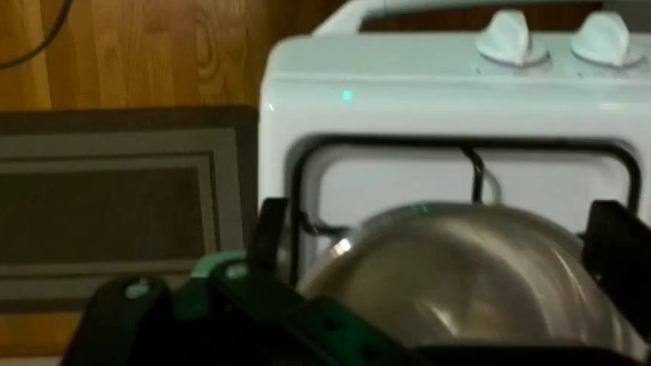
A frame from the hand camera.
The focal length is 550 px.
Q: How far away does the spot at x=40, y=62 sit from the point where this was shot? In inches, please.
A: 50.4 in
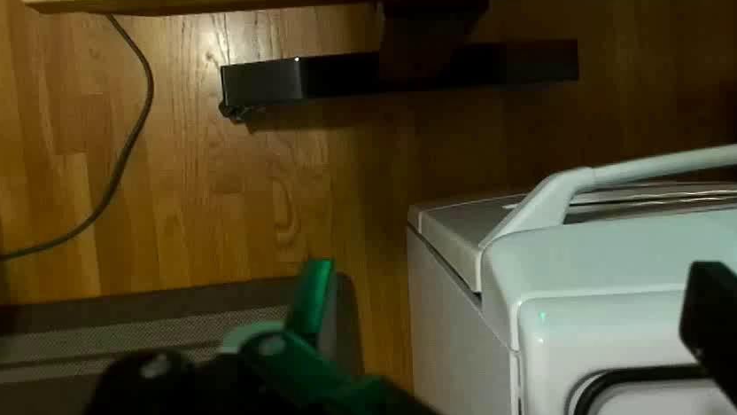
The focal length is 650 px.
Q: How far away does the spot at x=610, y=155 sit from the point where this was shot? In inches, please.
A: 50.2 in
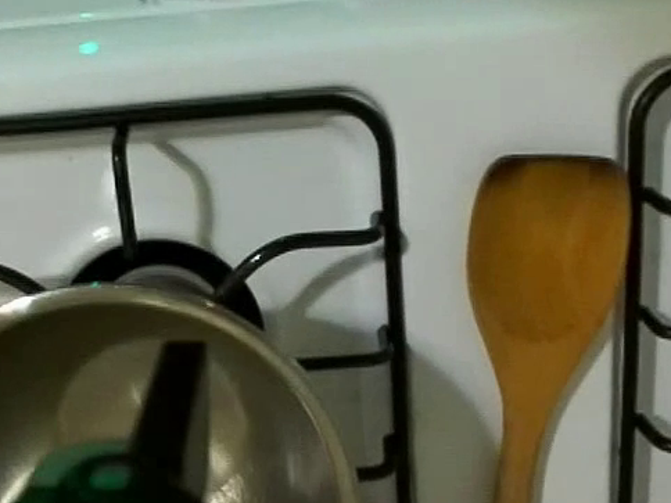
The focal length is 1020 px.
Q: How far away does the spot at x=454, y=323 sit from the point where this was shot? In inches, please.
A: 18.6 in
